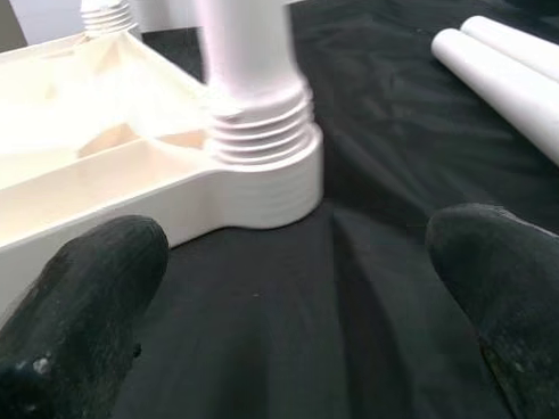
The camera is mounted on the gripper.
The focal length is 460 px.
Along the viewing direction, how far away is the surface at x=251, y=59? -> 18.7cm or so.
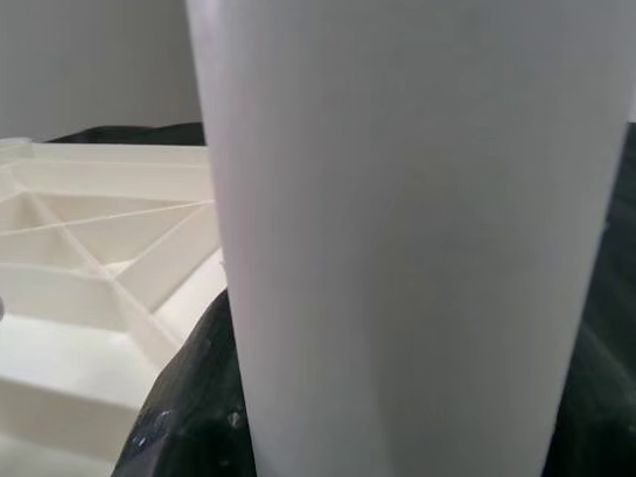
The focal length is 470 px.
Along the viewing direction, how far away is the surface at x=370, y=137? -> 4.6cm or so.
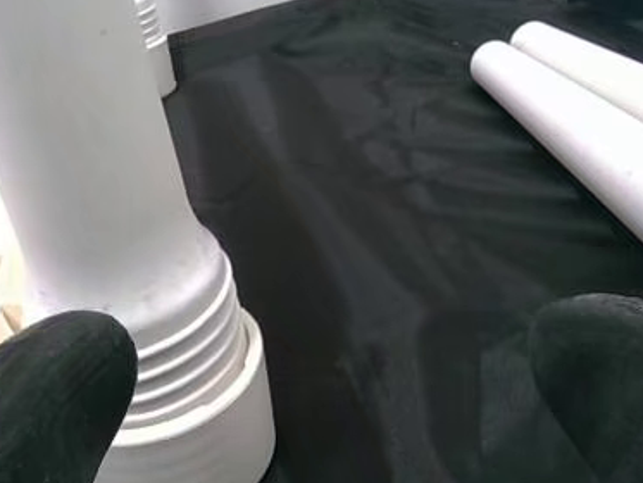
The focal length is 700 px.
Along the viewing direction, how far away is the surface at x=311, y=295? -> 27.1cm or so.
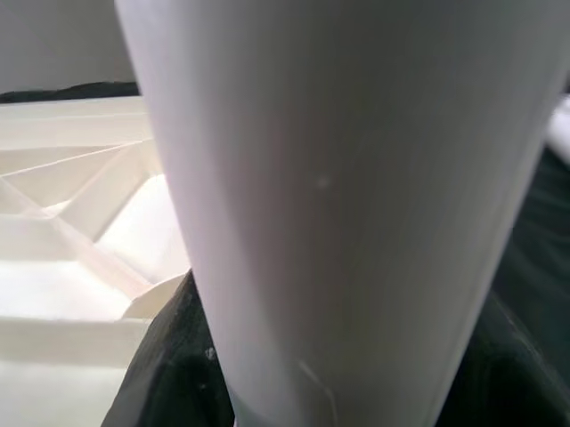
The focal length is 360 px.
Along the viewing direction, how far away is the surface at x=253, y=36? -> 4.0cm or so.
